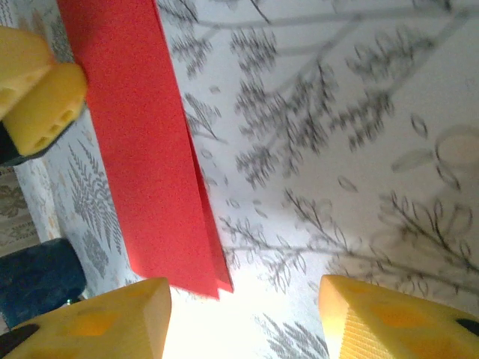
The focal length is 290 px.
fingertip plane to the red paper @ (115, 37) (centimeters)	9
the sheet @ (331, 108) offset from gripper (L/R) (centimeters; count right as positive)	2
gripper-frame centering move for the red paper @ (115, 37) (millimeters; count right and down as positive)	-63, -75
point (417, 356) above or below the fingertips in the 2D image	below
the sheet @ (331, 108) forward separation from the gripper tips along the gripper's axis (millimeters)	10
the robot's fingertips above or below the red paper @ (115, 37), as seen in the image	below
